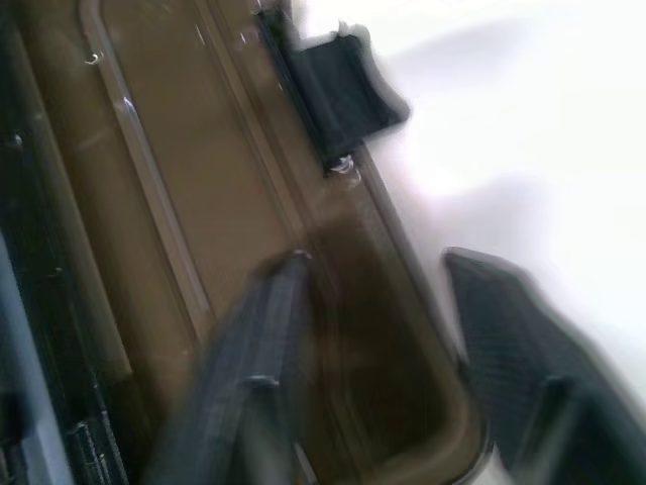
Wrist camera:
Looking at the spot at (398, 444) and the spot at (483, 22), the camera sits closer to the spot at (398, 444).
Looking at the spot at (559, 349) and the spot at (275, 149), the camera sits closer to the spot at (559, 349).
The spot at (139, 204) is at a depth of 4.3 in.
